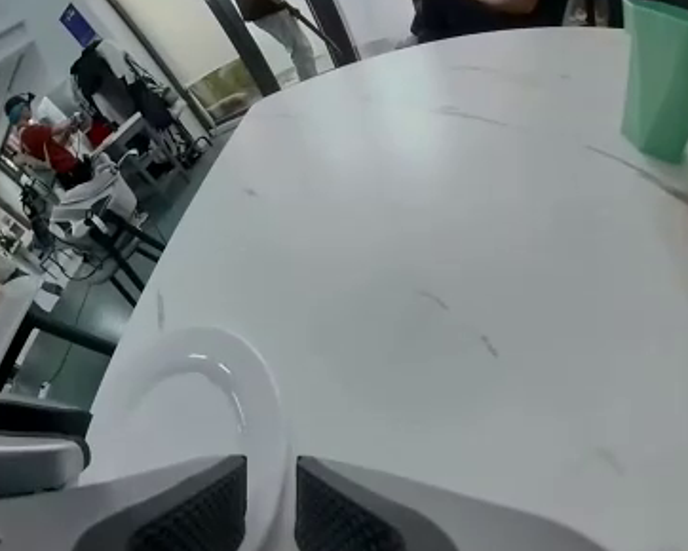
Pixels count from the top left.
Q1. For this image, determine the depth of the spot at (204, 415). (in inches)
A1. 5.3 inches

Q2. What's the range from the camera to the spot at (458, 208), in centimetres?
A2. 17.5 centimetres

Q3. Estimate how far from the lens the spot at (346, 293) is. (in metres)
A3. 0.160 metres

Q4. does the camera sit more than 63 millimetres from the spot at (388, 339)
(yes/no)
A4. yes

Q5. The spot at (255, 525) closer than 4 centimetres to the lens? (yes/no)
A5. no

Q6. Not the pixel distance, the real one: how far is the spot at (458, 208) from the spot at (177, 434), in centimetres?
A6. 21.5 centimetres

